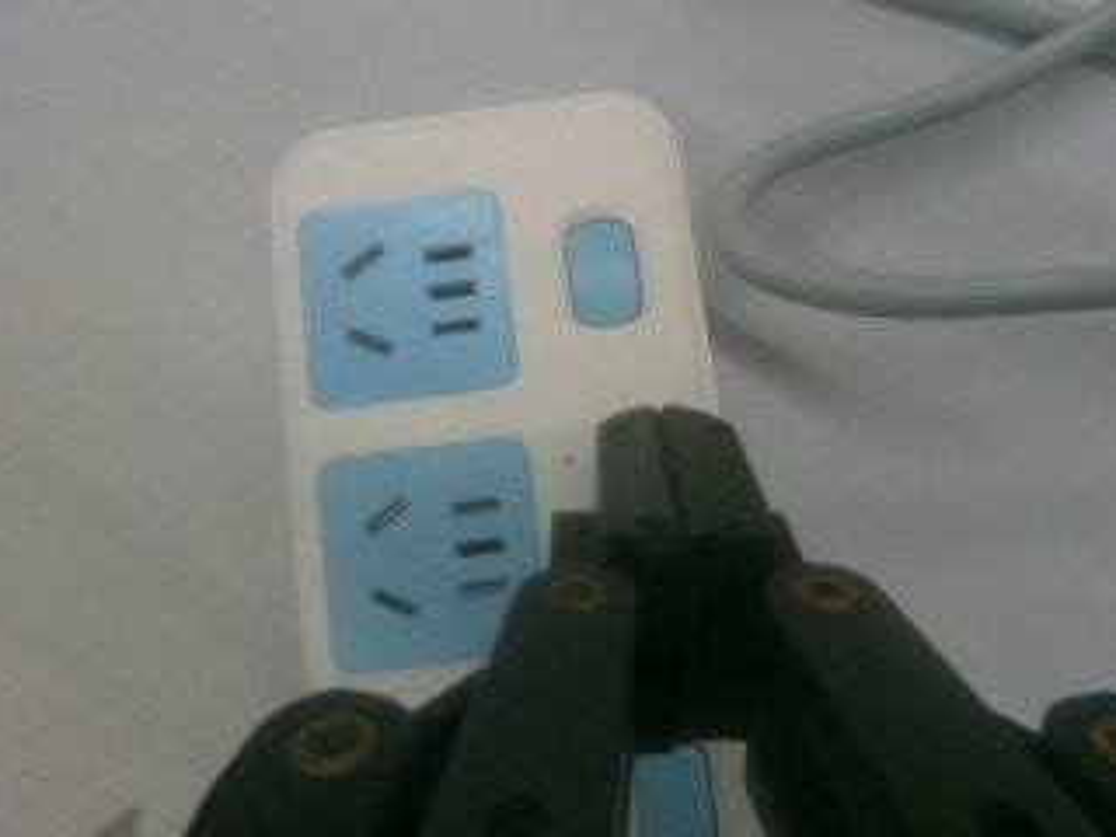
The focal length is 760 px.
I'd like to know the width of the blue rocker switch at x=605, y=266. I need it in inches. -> The blue rocker switch at x=605, y=266: about 0.4 inches.
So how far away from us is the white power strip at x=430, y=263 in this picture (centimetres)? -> Roughly 12.5 centimetres from the viewpoint.
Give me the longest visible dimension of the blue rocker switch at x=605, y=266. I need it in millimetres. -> Around 18 millimetres long.
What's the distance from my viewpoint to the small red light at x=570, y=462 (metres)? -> I'd estimate 0.122 metres.
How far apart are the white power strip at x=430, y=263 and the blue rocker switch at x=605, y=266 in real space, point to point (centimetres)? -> It comes to 2.9 centimetres.
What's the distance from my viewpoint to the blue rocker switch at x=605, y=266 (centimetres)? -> Looks like 12.5 centimetres.
